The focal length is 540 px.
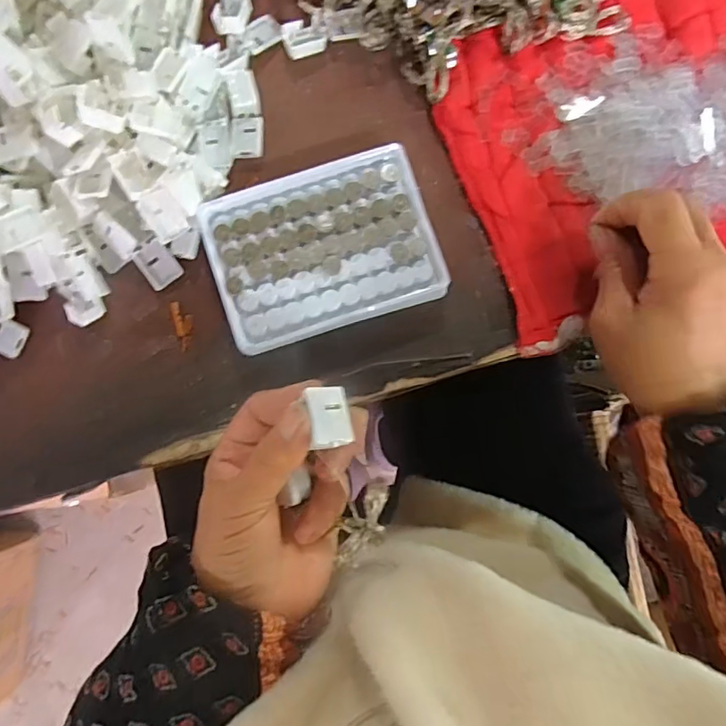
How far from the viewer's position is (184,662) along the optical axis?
9.29 inches

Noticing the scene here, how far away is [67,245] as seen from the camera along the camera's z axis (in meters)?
0.324

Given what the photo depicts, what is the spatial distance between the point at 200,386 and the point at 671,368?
10.40 inches

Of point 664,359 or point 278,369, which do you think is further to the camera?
point 278,369

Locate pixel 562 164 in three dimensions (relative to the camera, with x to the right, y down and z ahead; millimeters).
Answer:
(126, -126, 351)

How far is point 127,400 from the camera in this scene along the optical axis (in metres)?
0.336

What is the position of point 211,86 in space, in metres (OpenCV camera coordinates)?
(-0.096, -0.175, 0.344)

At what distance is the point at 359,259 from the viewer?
326mm

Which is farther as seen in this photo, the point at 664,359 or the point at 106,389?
the point at 106,389

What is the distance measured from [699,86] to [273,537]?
1.238 feet

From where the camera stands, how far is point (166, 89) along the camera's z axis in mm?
325

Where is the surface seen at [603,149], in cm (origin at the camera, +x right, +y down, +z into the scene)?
(15.1, -13.5, 34.9)

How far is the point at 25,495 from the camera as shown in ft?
1.057

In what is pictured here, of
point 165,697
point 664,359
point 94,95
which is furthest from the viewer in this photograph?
point 94,95

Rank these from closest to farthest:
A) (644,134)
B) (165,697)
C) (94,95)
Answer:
(165,697), (94,95), (644,134)

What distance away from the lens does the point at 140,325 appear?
1.120 ft

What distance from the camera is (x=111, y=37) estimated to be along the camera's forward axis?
1.029 ft

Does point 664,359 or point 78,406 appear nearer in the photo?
point 664,359

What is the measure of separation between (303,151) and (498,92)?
0.131 meters

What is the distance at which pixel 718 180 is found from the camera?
34.7 centimetres

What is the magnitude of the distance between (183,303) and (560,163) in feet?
0.837

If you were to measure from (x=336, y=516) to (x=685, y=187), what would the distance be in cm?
29.7

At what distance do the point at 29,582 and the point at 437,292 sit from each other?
3.211 feet
